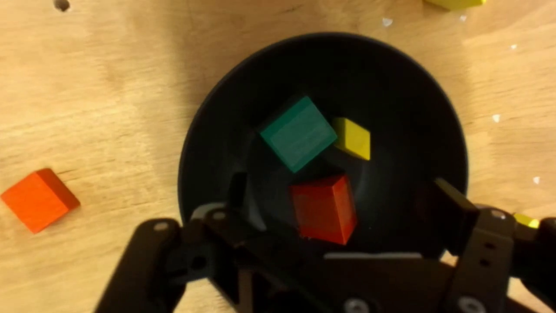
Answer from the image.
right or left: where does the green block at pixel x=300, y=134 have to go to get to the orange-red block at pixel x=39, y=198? left
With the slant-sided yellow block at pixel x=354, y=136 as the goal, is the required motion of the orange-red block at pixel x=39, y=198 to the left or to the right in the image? right
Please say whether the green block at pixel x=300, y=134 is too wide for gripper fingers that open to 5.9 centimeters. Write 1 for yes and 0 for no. 0
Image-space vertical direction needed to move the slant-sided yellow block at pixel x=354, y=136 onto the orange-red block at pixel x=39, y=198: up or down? down
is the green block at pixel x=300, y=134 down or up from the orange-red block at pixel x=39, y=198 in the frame up
